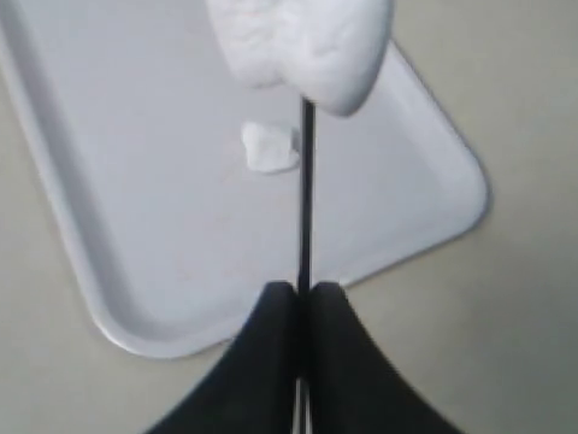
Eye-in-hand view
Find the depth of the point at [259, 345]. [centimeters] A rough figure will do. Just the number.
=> 9
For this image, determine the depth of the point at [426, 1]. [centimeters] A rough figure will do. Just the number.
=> 35
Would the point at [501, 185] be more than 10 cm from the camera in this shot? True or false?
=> true
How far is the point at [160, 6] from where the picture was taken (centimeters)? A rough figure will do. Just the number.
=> 31
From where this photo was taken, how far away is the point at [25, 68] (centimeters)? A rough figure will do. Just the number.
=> 28
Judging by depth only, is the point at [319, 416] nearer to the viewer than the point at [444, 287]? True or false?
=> true
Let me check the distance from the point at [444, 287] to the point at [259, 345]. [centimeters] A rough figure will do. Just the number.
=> 19
